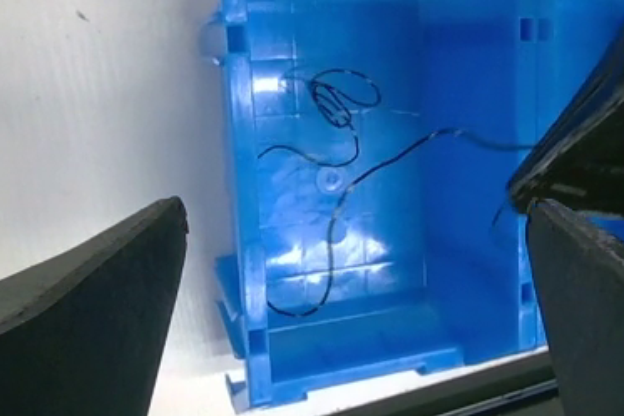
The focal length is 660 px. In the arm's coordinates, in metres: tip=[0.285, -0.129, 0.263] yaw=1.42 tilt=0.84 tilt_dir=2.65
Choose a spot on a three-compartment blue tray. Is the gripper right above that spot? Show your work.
Three-compartment blue tray: pixel (479, 44)
Going straight down, the gripper lands at: (243, 144)
Offset right in the picture ≈ 0.134 m
Offset up in the picture ≈ 0.045 m
Picture right, in the arm's axes = (cos(yaw), sin(yaw)) = (cos(1.42), sin(1.42)) = (0.150, 0.989)
Picture up, in the arm's axes = (-sin(yaw), cos(yaw)) = (-0.989, 0.150)
Move = offset right × picture right + offset up × picture up = 0.134 × (0.150, 0.989) + 0.045 × (-0.989, 0.150) = (-0.024, 0.139) m
New position = tip + move = (0.285, -0.129) + (-0.024, 0.139) = (0.261, 0.010) m
Length of the move = √((-0.024)² + 0.139²) = 0.141 m
Lined up (within 0.02 m)? 0.141 ≥ 0.02, so no
